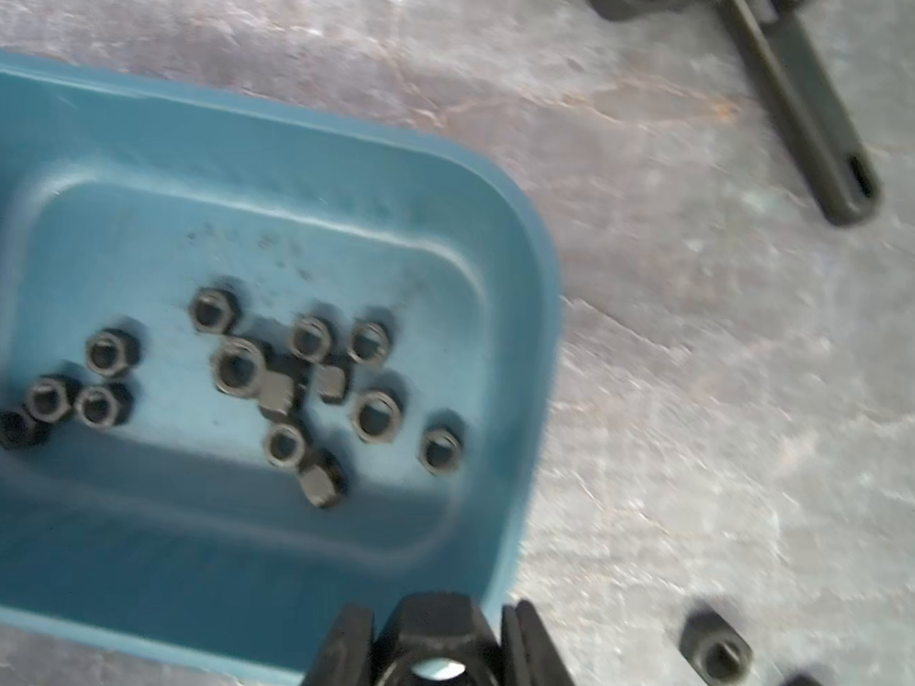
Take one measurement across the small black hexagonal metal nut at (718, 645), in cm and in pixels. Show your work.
Actual span ≈ 2.3 cm
Edge pixels: (693, 667), (735, 631)
Span in the image = √((735 - 693)² + (667 - 631)²) = 55 px
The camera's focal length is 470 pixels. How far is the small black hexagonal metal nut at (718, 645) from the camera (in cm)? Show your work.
Depth = focal length · actual span / span in the image = 470 · 2.3 / 55 = 19.7 cm
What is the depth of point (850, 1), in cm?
20.1
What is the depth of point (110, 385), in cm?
20.0
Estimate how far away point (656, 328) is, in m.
0.205
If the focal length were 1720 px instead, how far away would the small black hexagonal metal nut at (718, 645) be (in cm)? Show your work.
Depth = focal length · actual span / span in the image = 1720 · 2.3 / 55 = 71.9 cm
